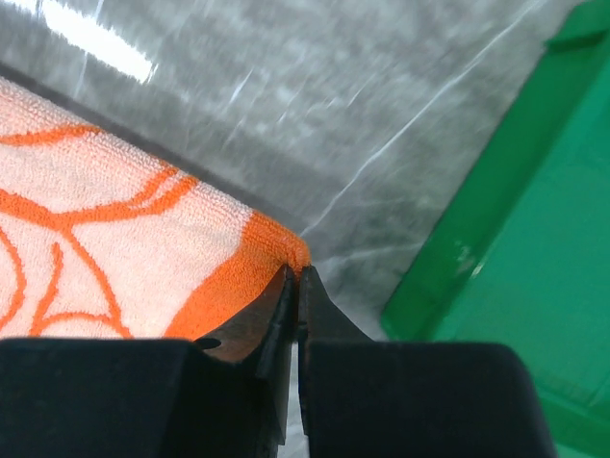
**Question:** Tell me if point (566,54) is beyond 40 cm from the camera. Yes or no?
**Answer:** no

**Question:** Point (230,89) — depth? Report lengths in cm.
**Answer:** Roughly 17.9 cm from the viewpoint.

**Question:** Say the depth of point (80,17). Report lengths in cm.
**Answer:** Around 15.7 cm.

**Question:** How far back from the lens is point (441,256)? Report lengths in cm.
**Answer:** Its depth is about 20.7 cm.

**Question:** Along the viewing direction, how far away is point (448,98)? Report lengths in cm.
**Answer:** Point (448,98) sits about 20.7 cm away.

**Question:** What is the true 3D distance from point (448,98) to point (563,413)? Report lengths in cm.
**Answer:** Best guess: 26.3 cm.

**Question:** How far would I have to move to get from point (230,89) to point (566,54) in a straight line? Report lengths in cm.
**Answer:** Around 17.4 cm.

